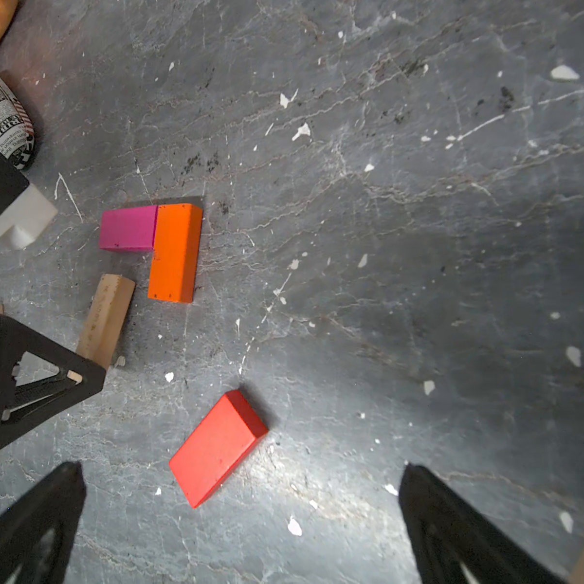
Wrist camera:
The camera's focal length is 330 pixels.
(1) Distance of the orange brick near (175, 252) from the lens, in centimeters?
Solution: 21.3 cm.
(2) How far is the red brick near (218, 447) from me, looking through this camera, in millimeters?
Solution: 183 mm.
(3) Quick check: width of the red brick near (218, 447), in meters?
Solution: 0.031 m.
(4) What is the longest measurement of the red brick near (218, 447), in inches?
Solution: 2.6 in.
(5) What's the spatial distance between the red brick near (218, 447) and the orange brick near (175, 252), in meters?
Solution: 0.113 m.
